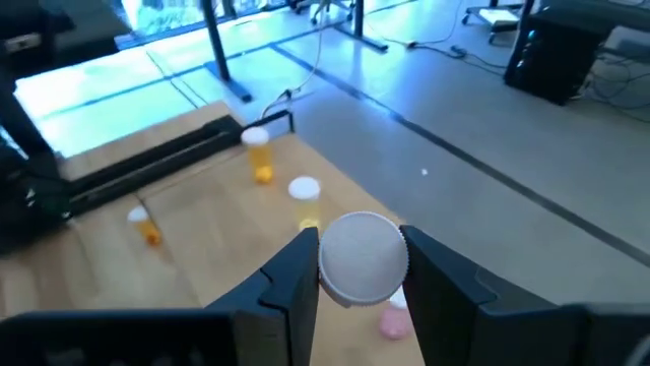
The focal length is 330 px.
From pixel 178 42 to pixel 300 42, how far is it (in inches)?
45.29

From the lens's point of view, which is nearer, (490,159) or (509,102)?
(490,159)

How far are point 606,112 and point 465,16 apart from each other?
166.5 centimetres

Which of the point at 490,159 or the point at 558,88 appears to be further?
the point at 558,88

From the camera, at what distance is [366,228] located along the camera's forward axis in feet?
0.315

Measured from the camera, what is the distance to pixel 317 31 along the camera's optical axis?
326.9 cm

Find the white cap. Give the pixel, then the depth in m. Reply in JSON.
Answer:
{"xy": [363, 258], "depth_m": 0.093}

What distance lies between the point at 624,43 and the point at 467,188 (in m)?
1.893

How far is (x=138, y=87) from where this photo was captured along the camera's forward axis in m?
2.503

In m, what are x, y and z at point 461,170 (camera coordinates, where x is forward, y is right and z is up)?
(1.819, 0.716, 0.073)

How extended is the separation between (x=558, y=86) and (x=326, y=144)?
1654 mm

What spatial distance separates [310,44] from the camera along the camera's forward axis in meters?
3.072

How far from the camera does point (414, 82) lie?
2.530 metres

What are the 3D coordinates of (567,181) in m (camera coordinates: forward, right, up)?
(1.733, 1.249, 0.011)

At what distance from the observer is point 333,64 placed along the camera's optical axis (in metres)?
2.772

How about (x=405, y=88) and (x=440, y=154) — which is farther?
(x=405, y=88)

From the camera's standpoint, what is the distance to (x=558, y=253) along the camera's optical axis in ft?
4.660

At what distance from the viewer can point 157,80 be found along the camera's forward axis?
2.575 meters
